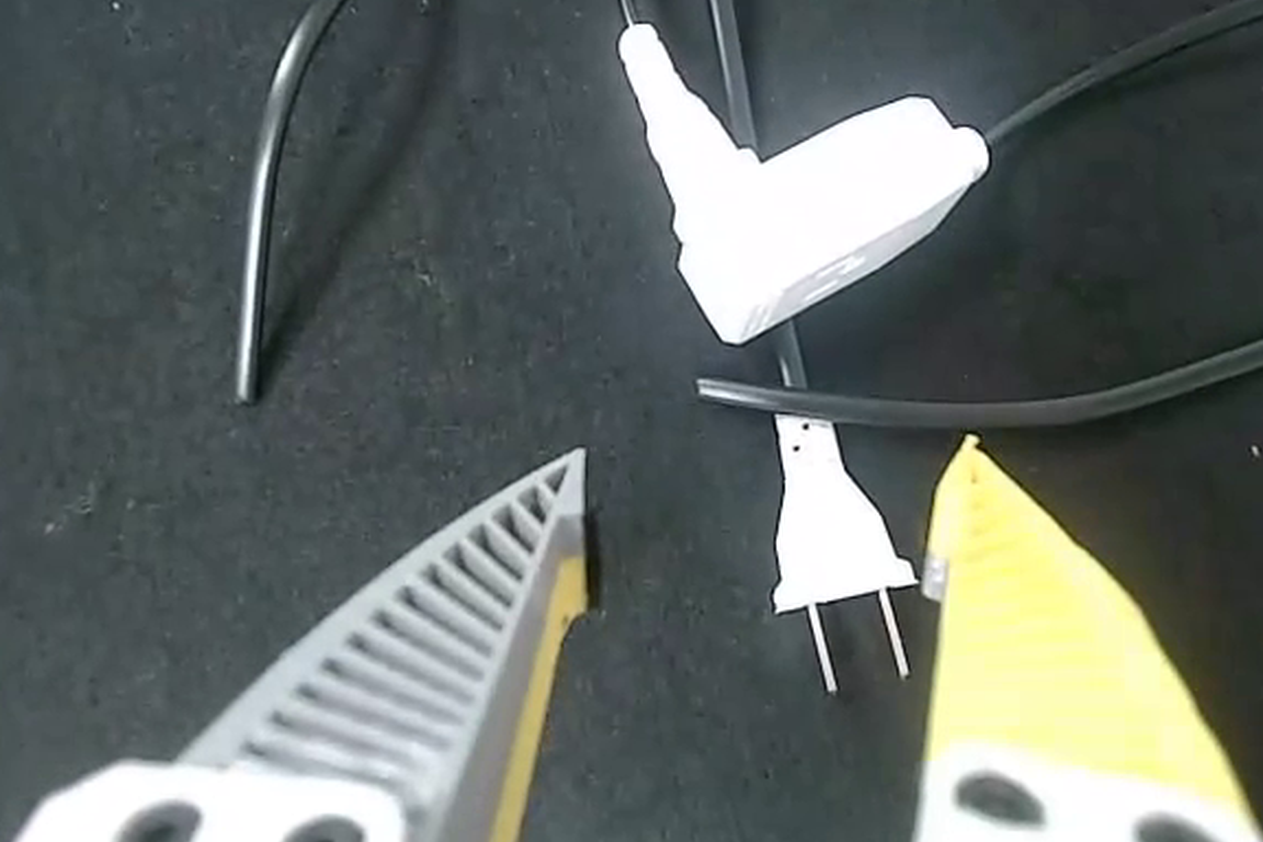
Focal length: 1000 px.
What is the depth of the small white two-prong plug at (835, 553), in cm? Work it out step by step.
Physical size ≈ 2.1 cm
Edge pixels: (778, 552), (898, 555)
Apparent size = sqrt((898 - 778)^2 + (555 - 552)^2) = 120 px
Distance = focal length * physical size / apparent size = 1000 * 2.1 / 120 = 17.5 cm
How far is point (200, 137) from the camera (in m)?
0.208
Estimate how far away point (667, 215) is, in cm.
19.7
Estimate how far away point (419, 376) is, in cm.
19.6
